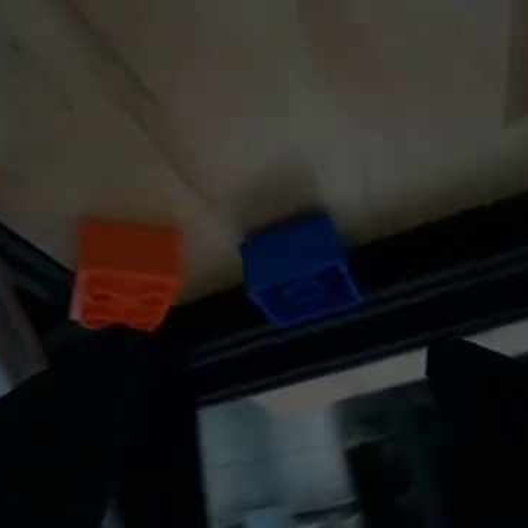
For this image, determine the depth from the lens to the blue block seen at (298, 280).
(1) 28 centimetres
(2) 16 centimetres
2
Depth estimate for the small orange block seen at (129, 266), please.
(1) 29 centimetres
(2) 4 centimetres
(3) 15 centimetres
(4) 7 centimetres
3
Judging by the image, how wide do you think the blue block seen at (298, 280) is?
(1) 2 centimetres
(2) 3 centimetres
2
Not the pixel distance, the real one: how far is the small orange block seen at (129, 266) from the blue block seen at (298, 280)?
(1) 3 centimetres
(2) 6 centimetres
2
